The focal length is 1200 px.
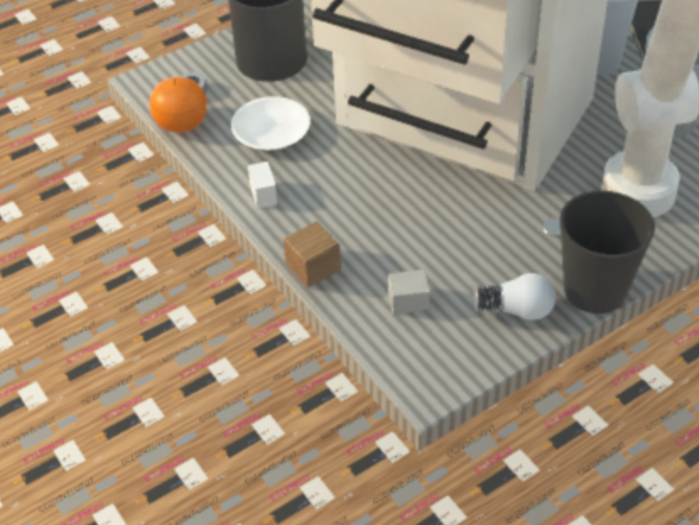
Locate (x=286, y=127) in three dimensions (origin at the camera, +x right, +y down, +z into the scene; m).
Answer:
(-0.072, -0.154, 1.364)

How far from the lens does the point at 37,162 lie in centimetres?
266.1

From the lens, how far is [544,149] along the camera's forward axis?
126.3 cm

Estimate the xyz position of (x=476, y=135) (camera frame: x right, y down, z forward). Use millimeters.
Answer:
(130, -129, 1223)

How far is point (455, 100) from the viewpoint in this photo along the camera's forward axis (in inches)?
48.83

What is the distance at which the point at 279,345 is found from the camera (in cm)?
229.5

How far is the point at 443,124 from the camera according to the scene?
1.272 metres

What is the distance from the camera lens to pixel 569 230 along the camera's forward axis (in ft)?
3.812

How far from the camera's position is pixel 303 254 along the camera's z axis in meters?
1.182

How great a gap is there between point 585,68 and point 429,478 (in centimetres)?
98.7

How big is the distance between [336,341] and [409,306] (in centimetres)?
7.9

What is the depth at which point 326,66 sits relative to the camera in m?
1.443

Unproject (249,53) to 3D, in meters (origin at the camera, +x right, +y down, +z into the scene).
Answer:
(-0.118, -0.246, 1.402)

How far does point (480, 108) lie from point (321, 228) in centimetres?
20.5

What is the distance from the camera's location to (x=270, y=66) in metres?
1.410
